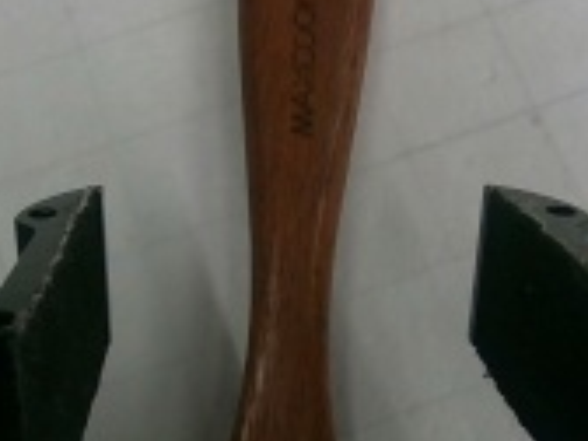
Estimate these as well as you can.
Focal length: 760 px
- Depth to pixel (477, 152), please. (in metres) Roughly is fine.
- 0.13 metres
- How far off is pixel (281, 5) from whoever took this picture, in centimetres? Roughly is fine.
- 11 centimetres
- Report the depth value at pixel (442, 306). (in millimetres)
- 125 millimetres
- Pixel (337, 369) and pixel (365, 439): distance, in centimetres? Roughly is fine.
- 1 centimetre
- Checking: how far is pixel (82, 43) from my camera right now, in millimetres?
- 135 millimetres
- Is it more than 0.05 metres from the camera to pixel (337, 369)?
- yep
